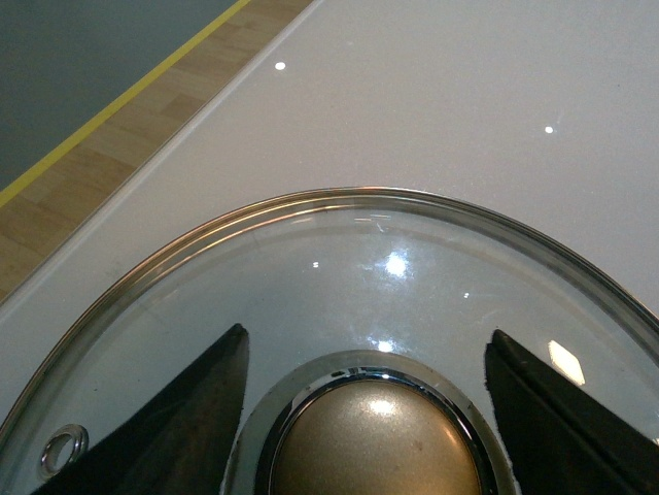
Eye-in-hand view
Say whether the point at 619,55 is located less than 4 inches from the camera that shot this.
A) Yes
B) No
B

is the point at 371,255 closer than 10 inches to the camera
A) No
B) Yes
B

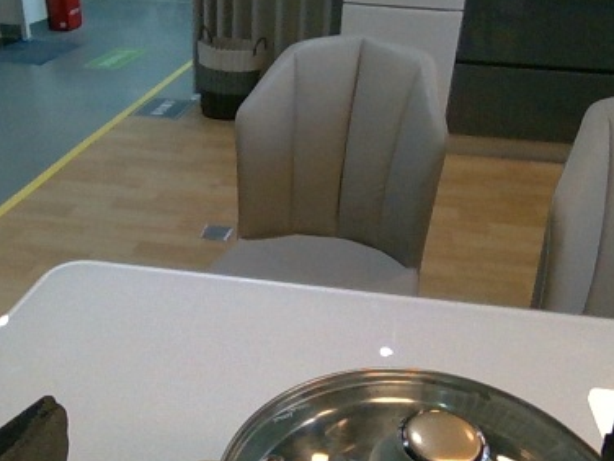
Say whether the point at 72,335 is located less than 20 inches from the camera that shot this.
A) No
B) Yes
A

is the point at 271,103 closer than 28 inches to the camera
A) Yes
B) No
B

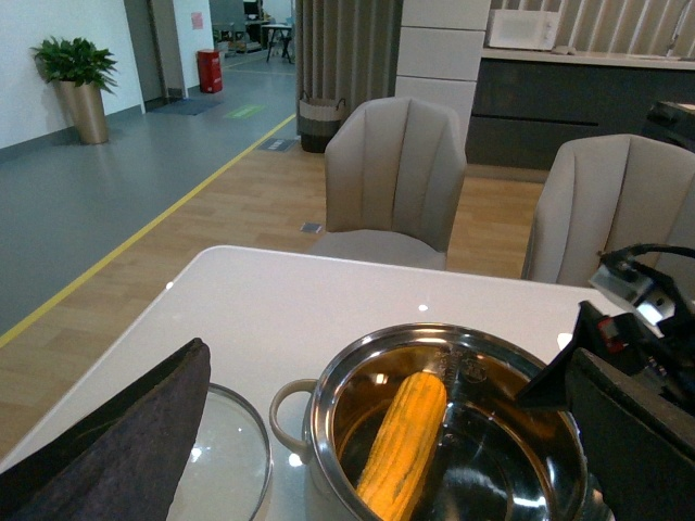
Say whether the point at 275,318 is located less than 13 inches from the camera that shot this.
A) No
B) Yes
A

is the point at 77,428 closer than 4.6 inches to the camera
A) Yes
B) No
A

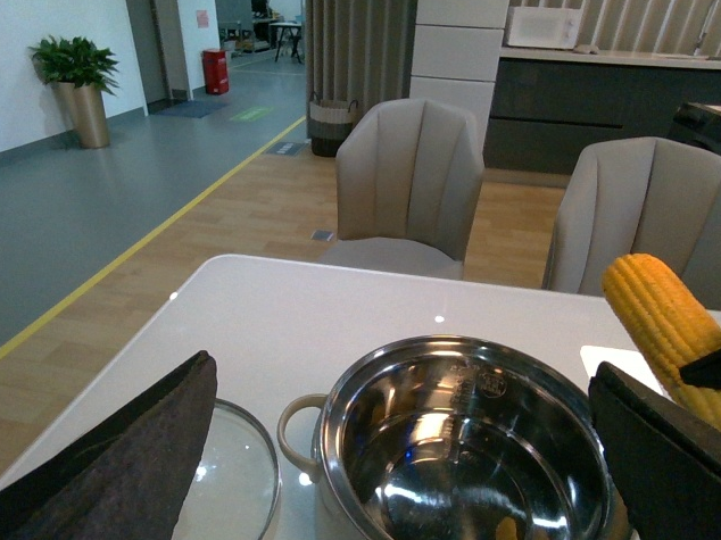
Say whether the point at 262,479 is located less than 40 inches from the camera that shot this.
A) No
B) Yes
B

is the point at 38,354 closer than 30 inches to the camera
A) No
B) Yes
A

